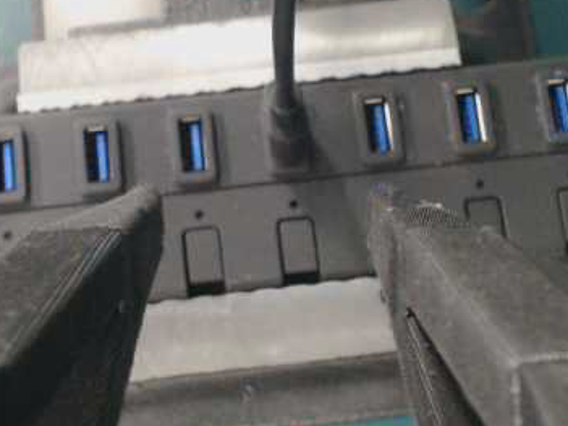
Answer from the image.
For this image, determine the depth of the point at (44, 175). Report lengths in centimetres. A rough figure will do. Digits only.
23

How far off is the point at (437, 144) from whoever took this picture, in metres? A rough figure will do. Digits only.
0.23

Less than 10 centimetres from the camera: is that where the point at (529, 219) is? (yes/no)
No.

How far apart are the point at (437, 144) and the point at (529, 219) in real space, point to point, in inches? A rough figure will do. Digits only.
1

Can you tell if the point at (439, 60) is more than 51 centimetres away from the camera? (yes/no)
No.

